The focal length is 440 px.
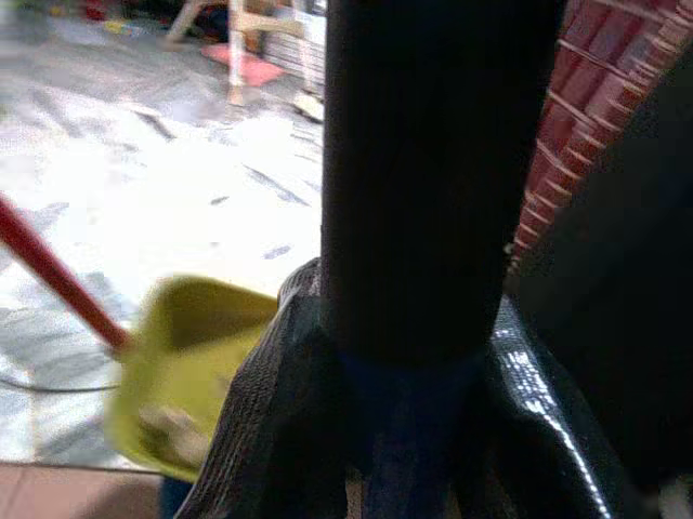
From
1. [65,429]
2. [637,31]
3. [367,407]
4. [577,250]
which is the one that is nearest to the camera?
[367,407]

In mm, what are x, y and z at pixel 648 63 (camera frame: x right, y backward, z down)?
(274, -405, -172)

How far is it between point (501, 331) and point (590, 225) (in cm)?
52.6

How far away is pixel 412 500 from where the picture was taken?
0.07 metres

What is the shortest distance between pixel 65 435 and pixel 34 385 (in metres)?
0.12

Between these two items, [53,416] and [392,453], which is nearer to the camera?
[392,453]

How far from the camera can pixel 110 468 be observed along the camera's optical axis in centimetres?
77.7

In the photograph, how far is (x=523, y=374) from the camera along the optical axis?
59 millimetres

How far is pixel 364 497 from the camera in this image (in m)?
0.07

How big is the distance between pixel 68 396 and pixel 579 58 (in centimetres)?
98.1

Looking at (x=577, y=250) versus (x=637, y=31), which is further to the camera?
(x=577, y=250)

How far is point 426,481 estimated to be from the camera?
6.9cm

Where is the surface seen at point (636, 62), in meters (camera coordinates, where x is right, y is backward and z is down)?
(0.265, -0.409, -0.175)

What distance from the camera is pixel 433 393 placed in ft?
0.20

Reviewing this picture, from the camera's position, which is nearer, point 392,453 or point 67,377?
point 392,453

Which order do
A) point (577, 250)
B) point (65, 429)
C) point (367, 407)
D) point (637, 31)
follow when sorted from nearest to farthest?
1. point (367, 407)
2. point (637, 31)
3. point (577, 250)
4. point (65, 429)

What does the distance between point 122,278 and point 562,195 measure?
984mm

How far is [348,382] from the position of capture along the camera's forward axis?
6.2 centimetres

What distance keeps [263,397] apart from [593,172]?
0.51m

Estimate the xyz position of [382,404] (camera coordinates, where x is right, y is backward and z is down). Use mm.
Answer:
(5, -61, 21)

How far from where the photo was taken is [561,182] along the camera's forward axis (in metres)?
0.48

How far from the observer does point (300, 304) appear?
2.67 inches
